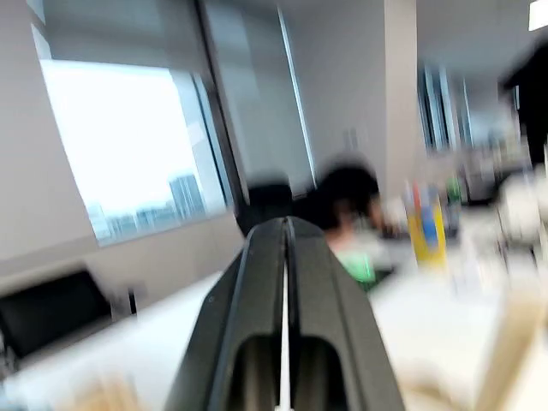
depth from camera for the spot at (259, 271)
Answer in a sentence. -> In this image, the depth of the spot at (259, 271) is roughly 67mm.
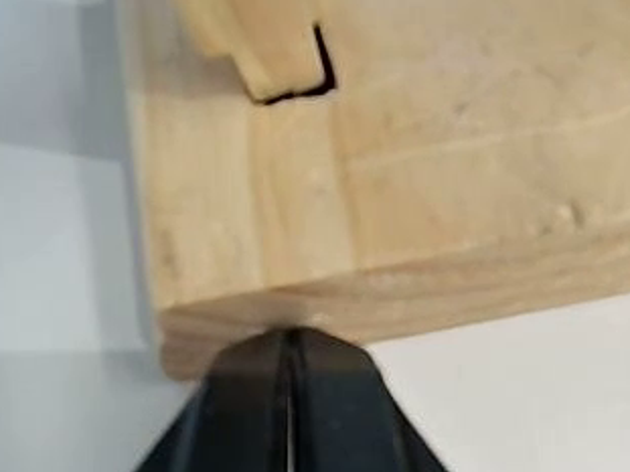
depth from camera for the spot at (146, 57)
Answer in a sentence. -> In this image, the depth of the spot at (146, 57) is roughly 109mm.
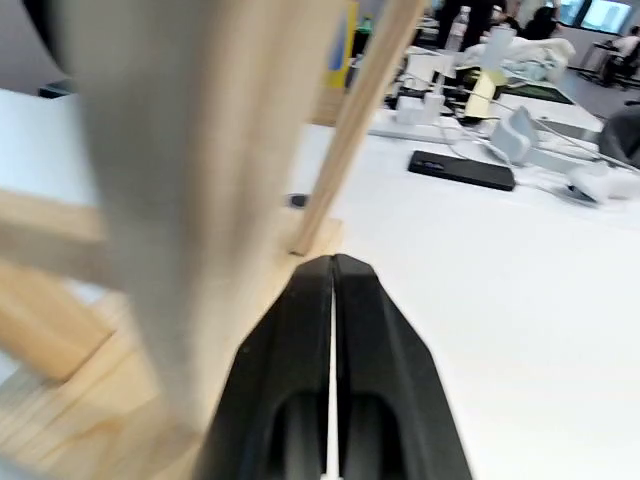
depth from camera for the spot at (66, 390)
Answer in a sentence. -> In this image, the depth of the spot at (66, 390) is roughly 179mm.
